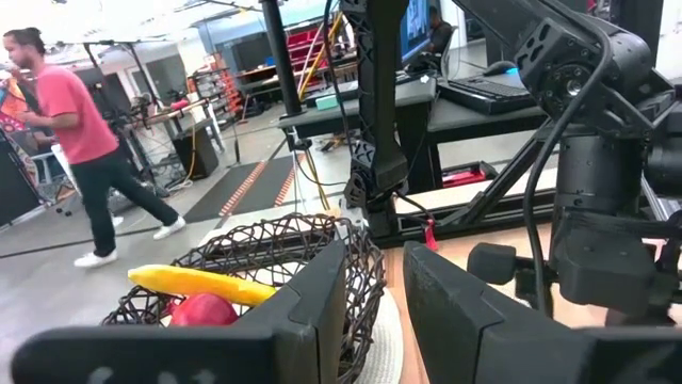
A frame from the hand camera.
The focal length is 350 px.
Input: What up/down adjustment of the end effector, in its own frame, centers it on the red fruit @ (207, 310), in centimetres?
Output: It's 20.7 centimetres down.
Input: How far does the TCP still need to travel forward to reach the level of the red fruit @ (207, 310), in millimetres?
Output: Approx. 232 millimetres.
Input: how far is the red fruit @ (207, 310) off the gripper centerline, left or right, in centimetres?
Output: 17.0 centimetres left or so.
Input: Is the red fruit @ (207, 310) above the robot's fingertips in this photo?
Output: No.
